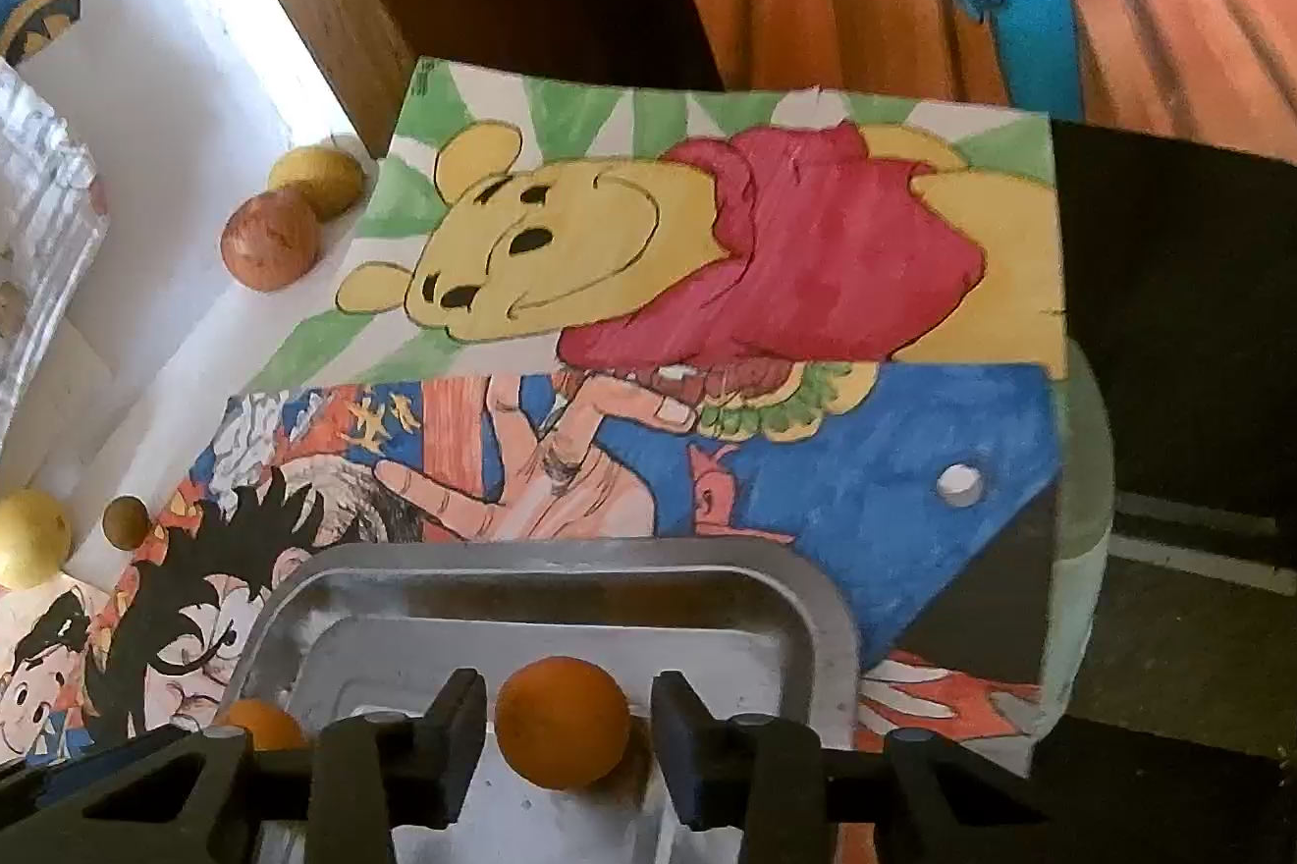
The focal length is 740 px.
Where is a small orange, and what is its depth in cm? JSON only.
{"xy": [562, 720], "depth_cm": 16.4}
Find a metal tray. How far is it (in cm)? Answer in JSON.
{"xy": [365, 626], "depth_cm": 24.0}
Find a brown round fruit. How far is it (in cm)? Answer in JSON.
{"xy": [273, 232], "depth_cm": 40.1}
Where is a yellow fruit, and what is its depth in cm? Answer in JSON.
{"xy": [22, 538], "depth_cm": 32.0}
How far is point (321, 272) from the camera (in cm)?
42.4
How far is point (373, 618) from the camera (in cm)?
24.0
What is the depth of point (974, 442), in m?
0.159
